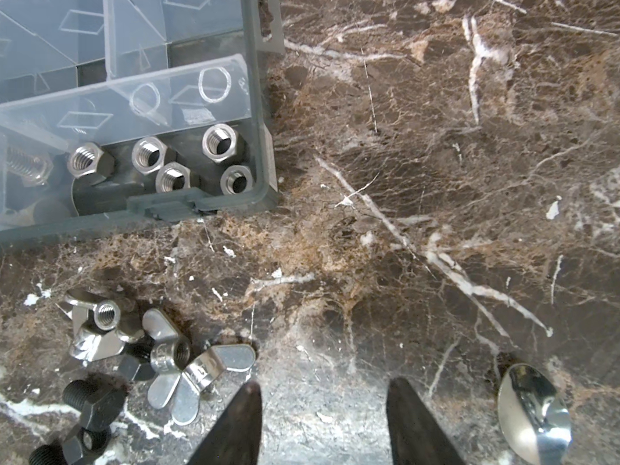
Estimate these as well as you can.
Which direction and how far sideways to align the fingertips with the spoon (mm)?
Right 110 mm
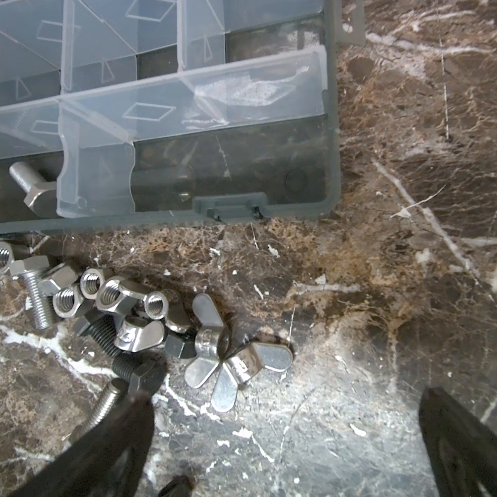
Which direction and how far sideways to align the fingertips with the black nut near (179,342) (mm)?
Left 65 mm
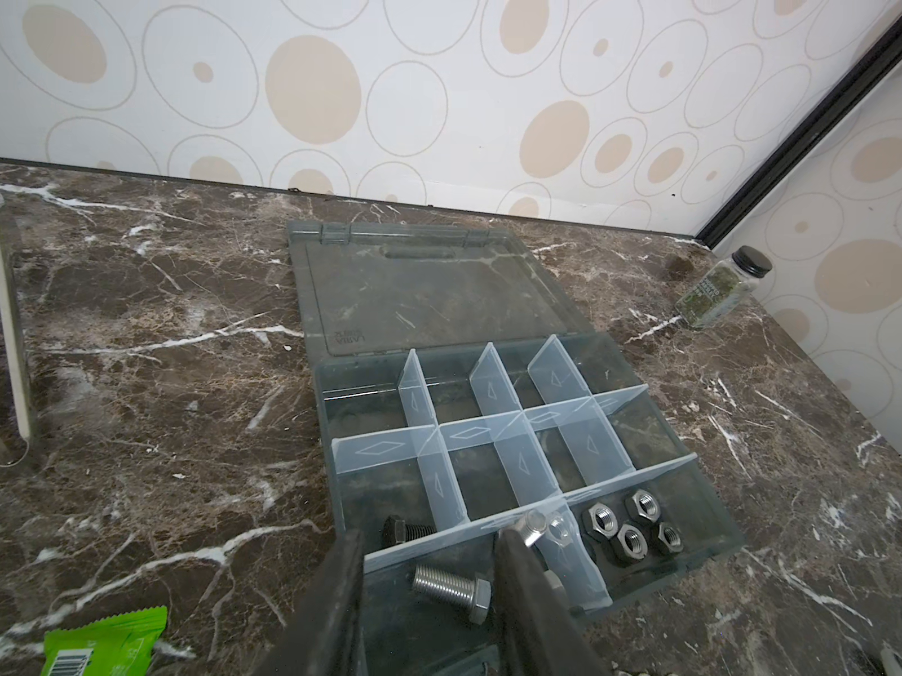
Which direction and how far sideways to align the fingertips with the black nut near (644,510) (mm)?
Right 194 mm
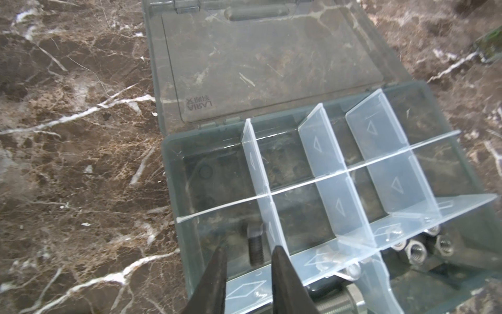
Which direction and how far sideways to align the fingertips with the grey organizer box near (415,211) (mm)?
Right 168 mm
